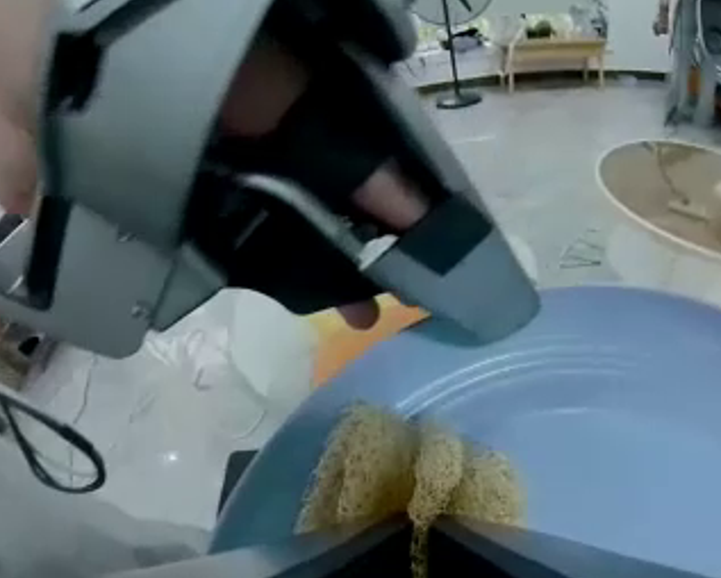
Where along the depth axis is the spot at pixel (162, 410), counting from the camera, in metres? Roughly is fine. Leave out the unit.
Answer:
1.3
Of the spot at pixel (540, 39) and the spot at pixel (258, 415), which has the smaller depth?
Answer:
spot at pixel (258, 415)
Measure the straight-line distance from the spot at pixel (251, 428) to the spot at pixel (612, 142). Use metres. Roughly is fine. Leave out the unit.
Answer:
2.3
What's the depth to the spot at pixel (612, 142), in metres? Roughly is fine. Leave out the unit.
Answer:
1.6
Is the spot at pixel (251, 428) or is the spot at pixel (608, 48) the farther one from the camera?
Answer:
spot at pixel (608, 48)
